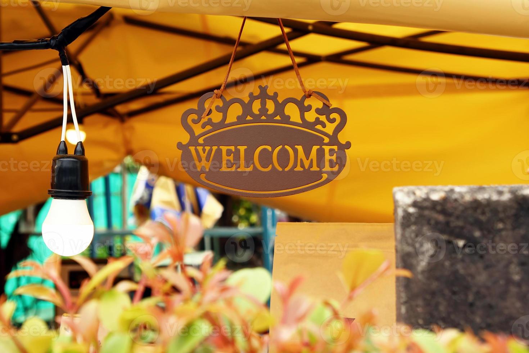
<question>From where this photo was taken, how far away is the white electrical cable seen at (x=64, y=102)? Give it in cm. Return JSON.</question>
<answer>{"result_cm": 111.6}</answer>
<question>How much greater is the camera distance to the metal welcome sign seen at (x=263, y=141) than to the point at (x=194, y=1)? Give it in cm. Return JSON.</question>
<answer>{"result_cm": 16.1}</answer>
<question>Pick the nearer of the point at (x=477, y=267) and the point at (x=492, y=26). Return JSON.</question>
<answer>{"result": "point at (x=477, y=267)"}</answer>
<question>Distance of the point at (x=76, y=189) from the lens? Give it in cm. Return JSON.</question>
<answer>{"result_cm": 109.3}</answer>
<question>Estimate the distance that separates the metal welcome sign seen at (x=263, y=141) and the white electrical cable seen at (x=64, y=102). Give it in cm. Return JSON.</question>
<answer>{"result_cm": 32.1}</answer>
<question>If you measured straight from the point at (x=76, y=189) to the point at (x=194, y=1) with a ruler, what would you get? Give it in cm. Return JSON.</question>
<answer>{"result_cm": 34.3}</answer>
